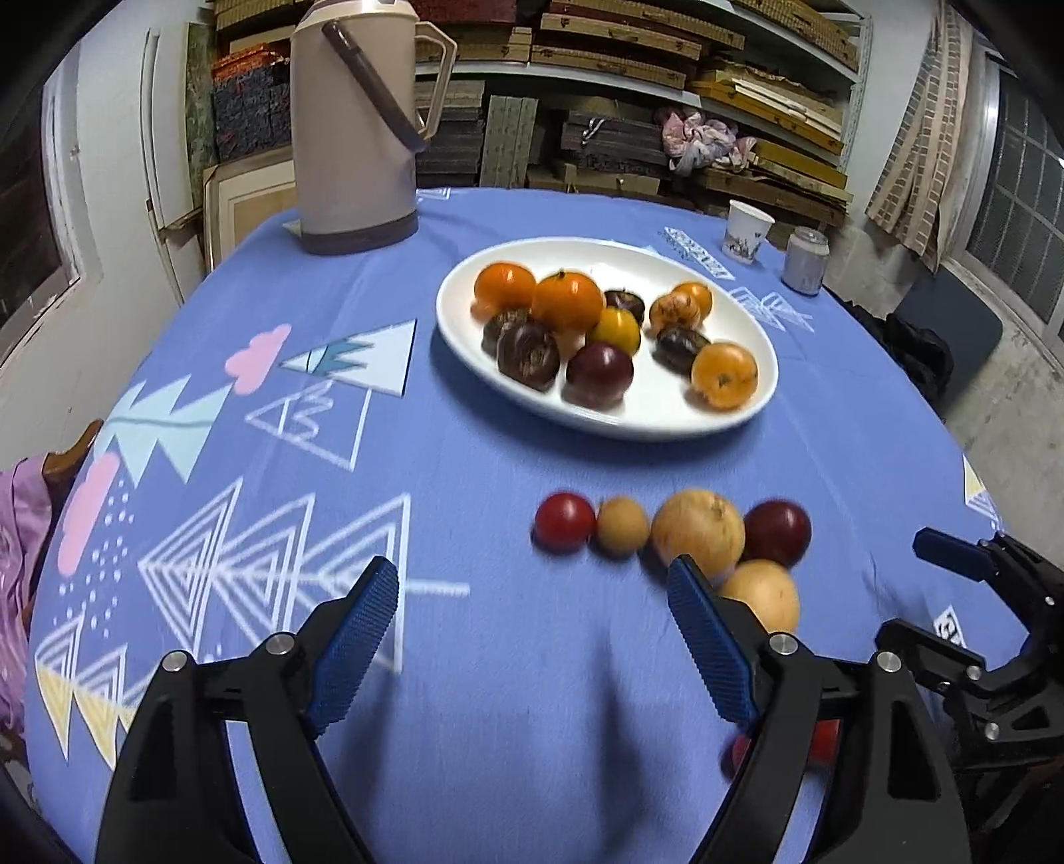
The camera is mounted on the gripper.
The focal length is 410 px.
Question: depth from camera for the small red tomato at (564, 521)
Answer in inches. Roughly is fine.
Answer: 7in

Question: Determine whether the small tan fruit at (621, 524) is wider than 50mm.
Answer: No

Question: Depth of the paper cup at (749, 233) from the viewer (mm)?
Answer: 471mm

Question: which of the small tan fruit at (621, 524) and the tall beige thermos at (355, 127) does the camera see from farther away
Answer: The tall beige thermos

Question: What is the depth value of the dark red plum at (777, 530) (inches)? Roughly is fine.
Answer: 7in

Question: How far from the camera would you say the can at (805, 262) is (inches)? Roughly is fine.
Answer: 17in

